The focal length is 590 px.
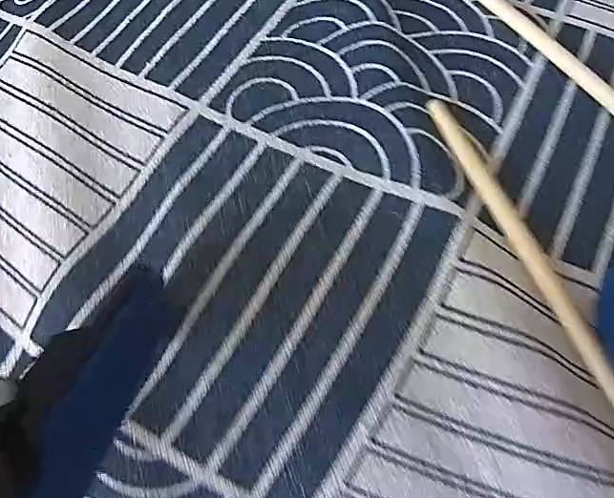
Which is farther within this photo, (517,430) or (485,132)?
(485,132)

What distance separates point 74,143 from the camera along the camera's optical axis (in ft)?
0.48

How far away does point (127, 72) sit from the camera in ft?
0.51

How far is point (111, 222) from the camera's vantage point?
137 mm

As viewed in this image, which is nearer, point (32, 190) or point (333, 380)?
point (333, 380)

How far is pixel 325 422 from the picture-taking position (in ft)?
0.37

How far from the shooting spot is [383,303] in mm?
122

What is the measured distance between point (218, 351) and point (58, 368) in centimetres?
4.2

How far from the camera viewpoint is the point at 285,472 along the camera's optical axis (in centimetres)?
11.1

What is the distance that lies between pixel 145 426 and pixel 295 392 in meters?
0.03

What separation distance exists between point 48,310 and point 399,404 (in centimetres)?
8.1

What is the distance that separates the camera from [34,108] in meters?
0.15

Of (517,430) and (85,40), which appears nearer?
(517,430)

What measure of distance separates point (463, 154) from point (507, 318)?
0.04 metres

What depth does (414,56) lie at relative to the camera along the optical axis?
147 mm

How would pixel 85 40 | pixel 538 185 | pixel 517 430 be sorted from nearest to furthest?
pixel 517 430 < pixel 538 185 < pixel 85 40

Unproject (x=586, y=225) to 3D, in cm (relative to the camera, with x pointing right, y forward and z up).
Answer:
(6.3, 12.3, 0.3)

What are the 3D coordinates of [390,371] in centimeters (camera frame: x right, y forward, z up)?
(1.6, 11.6, -2.5)

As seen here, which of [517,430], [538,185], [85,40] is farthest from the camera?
[85,40]

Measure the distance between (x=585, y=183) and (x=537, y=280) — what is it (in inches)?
1.11

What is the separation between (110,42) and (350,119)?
0.08m

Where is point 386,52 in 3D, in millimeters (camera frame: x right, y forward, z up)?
(21, 148, 51)

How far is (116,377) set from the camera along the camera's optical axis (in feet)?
0.32
